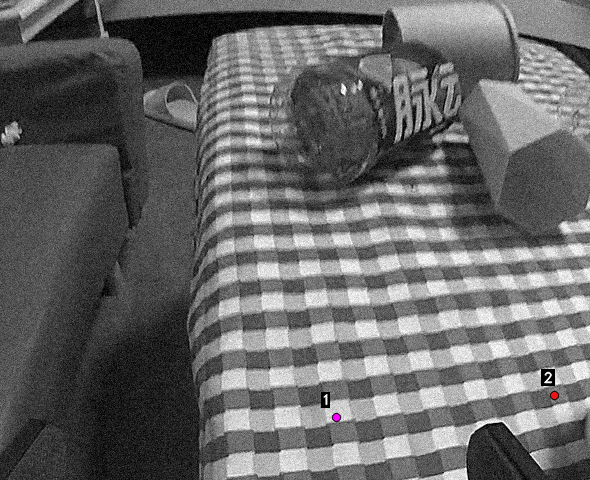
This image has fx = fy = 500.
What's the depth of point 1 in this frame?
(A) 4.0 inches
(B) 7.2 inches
(B)
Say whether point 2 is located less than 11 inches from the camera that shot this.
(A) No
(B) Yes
(B)
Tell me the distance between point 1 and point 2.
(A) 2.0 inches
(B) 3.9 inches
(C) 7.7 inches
(B)
